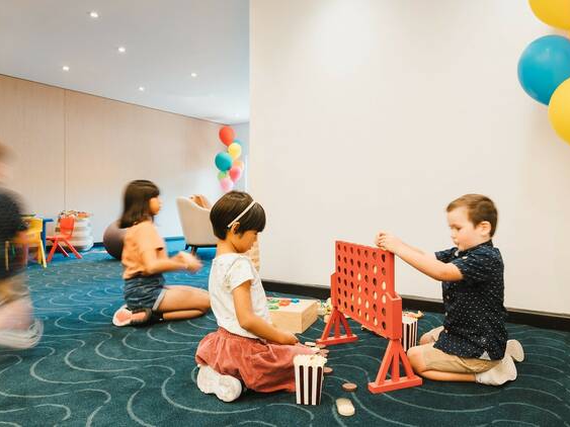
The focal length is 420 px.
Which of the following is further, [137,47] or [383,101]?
[137,47]

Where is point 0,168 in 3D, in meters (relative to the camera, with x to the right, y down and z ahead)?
(-1.50, -0.24, 2.35)

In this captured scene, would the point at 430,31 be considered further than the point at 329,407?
Yes

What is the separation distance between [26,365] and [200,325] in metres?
0.98

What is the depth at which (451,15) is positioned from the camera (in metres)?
2.96

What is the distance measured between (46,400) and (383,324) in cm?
141

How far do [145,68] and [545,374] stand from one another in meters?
6.50

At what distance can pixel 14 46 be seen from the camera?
5749mm

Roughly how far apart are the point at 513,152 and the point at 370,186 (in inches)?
41.8

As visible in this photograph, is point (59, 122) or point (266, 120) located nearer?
point (266, 120)

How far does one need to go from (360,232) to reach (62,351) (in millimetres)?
2160

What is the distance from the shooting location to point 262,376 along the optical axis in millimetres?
1718

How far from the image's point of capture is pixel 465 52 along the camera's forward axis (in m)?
2.91

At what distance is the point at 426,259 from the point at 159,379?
1293mm

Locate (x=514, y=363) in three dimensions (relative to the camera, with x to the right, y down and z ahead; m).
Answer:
(1.14, 0.75, 2.04)

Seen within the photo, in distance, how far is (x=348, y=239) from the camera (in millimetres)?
3440

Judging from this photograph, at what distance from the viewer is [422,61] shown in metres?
3.09

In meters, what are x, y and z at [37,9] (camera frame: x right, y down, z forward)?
(-2.59, -2.15, 4.66)

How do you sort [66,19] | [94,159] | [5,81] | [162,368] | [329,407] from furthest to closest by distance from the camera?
[94,159] → [5,81] → [66,19] → [162,368] → [329,407]

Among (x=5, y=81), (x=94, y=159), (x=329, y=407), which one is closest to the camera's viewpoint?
(x=329, y=407)

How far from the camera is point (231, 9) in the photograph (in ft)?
14.9

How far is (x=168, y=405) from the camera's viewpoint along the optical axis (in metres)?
1.68

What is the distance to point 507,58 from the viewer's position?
2757 mm
